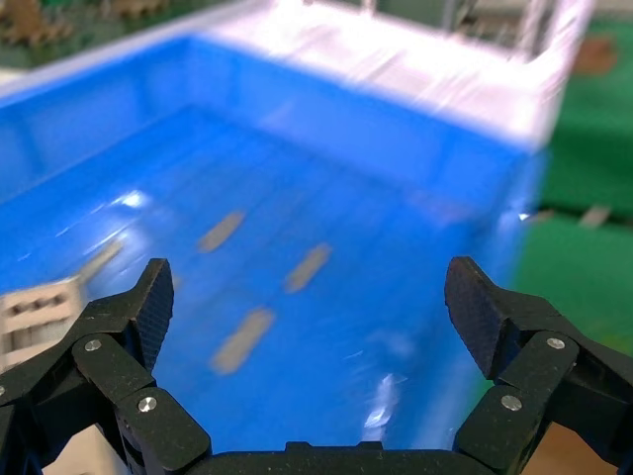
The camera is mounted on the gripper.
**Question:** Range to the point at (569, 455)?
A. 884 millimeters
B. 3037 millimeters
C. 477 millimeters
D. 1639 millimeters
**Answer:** C.

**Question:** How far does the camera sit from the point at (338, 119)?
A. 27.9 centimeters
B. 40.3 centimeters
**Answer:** B.

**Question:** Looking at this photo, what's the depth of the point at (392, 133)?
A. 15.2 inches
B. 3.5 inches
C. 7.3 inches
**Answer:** A.

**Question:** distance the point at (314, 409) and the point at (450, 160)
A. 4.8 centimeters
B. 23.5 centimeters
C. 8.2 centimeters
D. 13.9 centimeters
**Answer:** B.

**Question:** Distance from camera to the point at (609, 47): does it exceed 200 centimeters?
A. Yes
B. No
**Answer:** B.

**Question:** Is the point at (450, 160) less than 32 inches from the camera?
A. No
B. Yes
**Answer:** B.

